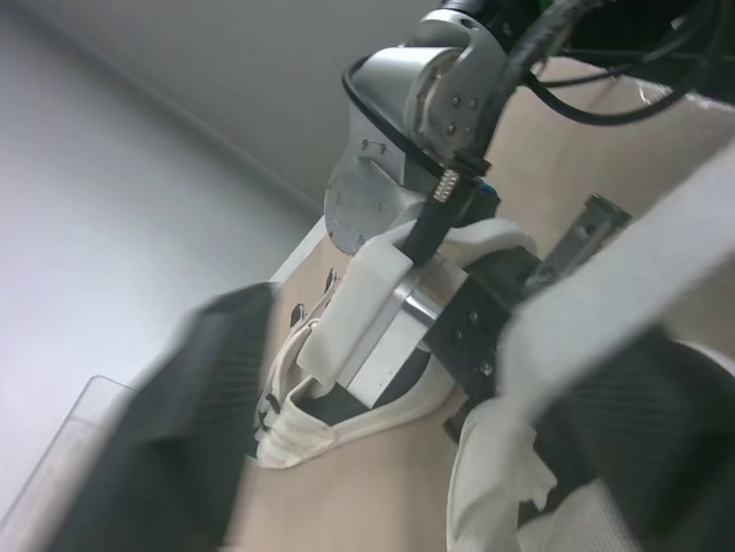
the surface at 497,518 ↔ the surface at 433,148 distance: 15.1 cm
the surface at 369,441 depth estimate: 32.5 cm
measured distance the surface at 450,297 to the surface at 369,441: 20.3 cm
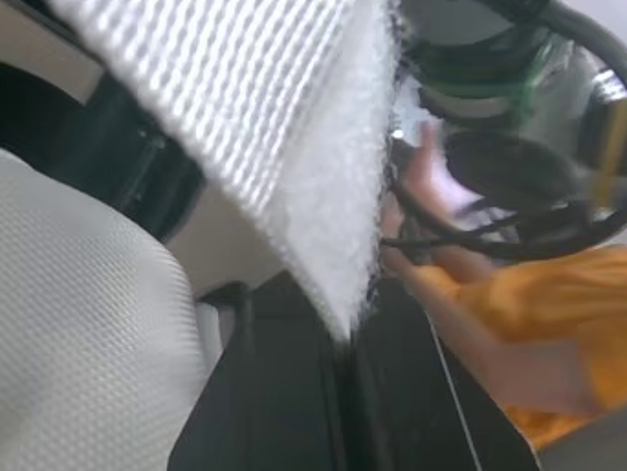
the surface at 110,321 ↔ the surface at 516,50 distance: 19.4 cm
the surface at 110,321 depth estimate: 12.9 cm
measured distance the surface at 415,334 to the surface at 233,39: 3.4 cm
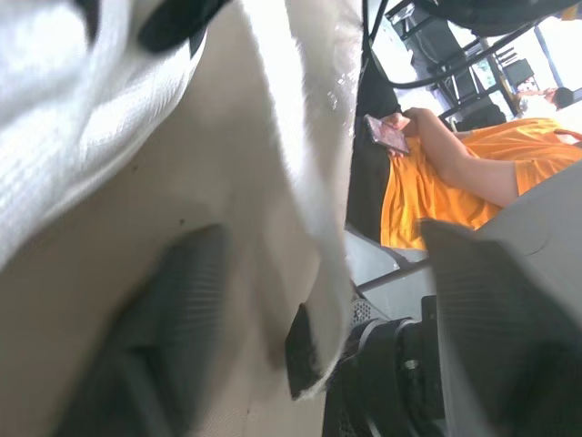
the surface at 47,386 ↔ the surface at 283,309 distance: 6.1 cm
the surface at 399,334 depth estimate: 21.5 cm
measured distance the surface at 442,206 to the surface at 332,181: 78.8 cm
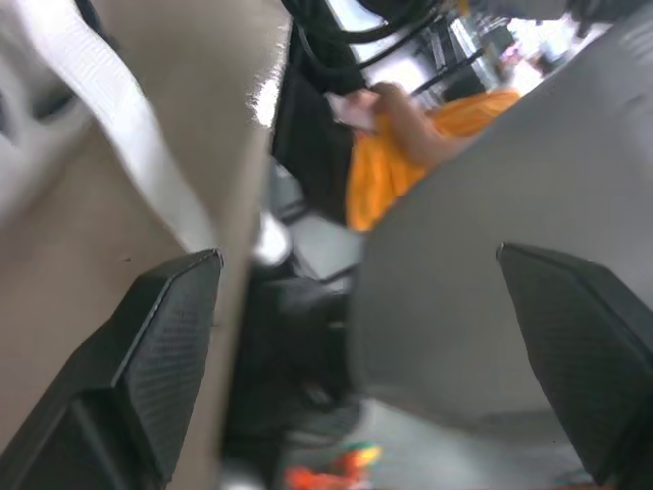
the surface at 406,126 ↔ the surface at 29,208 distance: 86.1 cm
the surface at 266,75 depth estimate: 27.6 cm
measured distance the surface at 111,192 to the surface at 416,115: 84.5 cm
